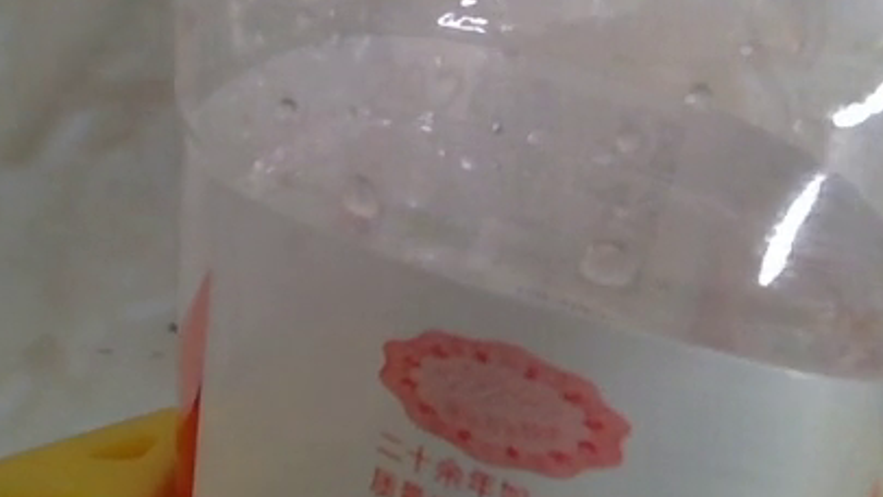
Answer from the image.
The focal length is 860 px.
Using clock directions with 12 straight ahead, is the bottle at (668,358) nearer 9 o'clock or 3 o'clock for someone in front of the camera facing it?
A. 9 o'clock
B. 3 o'clock
A
From the camera's view, does putting your hand on the left side of the red label at (482,395) and pushing move the red label at (482,395) toward the bottle at (668,358)?
A. no
B. yes
B
